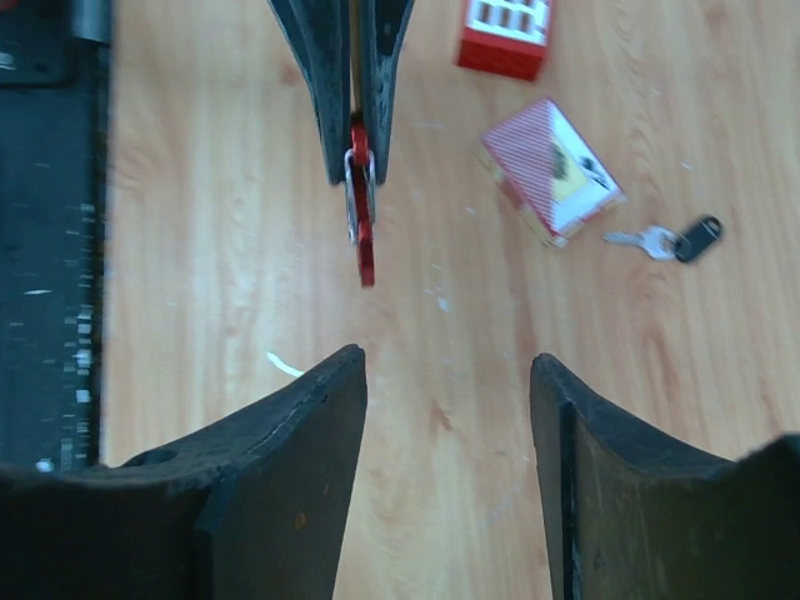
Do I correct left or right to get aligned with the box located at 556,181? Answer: Pretty sure it's right.
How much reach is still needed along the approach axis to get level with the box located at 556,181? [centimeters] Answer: About 21.8cm along the axis.
